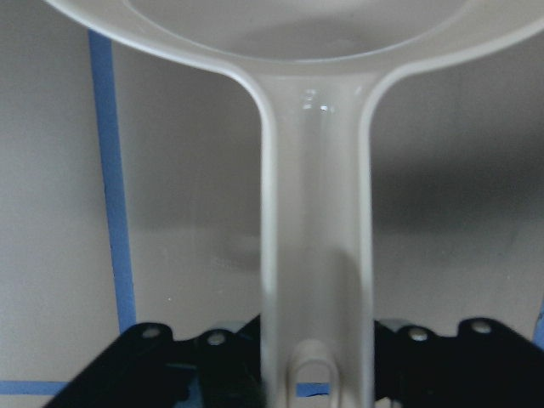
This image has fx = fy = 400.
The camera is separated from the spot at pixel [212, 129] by 19.2 cm.
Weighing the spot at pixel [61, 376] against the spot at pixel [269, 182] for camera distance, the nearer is the spot at pixel [269, 182].
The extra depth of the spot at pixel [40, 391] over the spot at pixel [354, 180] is 9.5 cm.
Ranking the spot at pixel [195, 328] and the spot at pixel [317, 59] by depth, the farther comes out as the spot at pixel [195, 328].
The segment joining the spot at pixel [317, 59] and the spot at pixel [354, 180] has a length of 7.1 cm.
